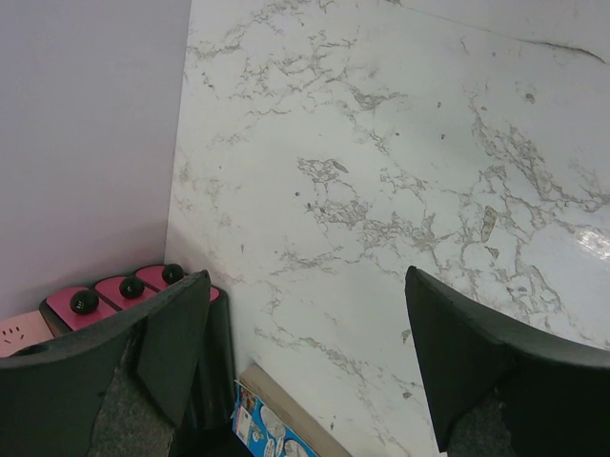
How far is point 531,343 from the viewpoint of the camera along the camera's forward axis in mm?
76

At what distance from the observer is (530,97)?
0.761ft

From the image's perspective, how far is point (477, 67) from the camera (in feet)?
0.812

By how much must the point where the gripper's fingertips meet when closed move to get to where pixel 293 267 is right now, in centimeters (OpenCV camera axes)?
(-1.7, 2.2, 26.5)

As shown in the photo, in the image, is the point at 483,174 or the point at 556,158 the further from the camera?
the point at 483,174

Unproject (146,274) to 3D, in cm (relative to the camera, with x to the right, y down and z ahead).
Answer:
(-24.8, 6.7, 56.3)

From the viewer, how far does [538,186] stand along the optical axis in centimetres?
24.0

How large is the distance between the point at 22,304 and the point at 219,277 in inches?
9.97

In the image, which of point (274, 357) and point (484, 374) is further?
point (274, 357)

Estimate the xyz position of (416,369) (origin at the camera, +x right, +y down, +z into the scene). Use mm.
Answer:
(95, 126, 336)

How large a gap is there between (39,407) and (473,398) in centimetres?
8.7

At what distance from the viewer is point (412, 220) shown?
306 millimetres

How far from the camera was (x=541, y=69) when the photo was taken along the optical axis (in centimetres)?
22.5

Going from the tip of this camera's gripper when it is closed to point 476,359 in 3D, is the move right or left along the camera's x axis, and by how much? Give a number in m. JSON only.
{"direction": "right", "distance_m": 0.040}

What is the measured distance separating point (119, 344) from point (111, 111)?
17.23 inches

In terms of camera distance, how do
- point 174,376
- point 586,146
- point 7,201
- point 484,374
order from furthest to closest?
1. point 7,201
2. point 586,146
3. point 174,376
4. point 484,374

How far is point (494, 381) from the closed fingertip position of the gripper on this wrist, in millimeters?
83

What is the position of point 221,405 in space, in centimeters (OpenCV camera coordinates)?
(-12.5, 24.7, 52.4)

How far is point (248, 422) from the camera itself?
0.508 meters

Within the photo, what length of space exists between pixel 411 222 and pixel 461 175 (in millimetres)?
56

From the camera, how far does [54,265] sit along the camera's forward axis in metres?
0.486

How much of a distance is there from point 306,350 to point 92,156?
0.345 meters

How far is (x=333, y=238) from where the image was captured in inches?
14.41

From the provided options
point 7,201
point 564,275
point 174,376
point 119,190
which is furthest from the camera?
point 119,190

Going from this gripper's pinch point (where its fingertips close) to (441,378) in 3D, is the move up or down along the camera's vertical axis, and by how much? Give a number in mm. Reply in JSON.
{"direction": "down", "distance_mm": 25}

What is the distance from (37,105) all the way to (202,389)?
38.8 cm

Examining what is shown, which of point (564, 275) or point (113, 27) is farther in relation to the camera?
point (113, 27)
